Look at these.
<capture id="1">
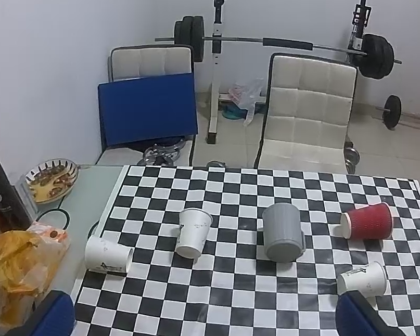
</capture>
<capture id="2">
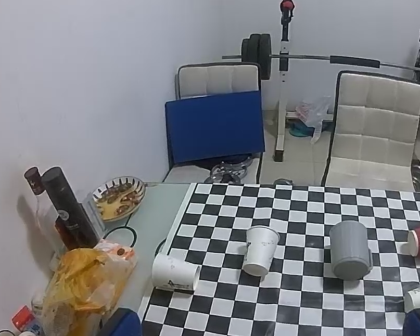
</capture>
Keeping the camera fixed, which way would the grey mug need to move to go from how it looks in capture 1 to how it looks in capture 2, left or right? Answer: Right
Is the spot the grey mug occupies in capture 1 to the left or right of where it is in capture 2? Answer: Left
